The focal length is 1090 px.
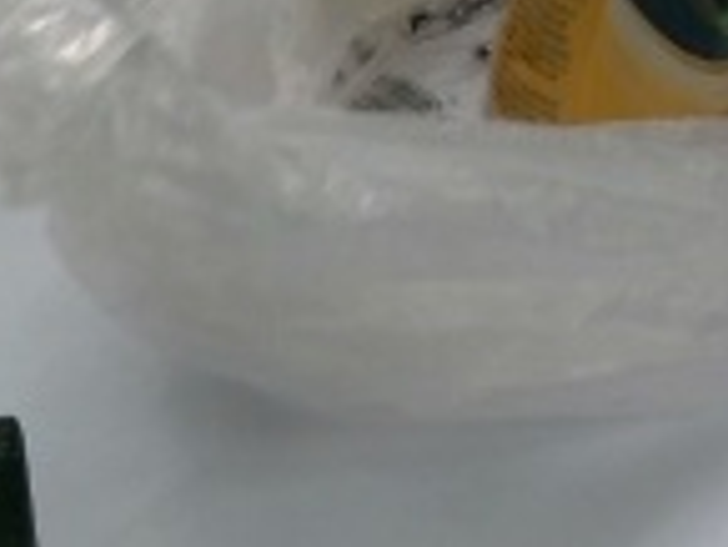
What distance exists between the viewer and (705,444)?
19.7 cm

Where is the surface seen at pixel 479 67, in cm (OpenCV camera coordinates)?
(2.9, -5.0, 27.6)

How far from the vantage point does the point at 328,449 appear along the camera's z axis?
0.637ft

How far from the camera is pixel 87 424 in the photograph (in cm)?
19.7

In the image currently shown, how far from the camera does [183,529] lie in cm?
18.1

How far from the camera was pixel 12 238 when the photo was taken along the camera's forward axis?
0.234 meters

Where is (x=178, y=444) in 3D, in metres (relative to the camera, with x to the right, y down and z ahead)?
(-0.033, 0.031, 0.195)

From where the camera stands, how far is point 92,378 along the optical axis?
0.674 ft

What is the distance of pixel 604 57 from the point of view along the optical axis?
0.757 feet

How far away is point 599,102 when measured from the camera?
0.776 feet

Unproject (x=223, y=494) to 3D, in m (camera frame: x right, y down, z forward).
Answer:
(-0.024, 0.038, 0.187)

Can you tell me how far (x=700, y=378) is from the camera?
8.21 inches
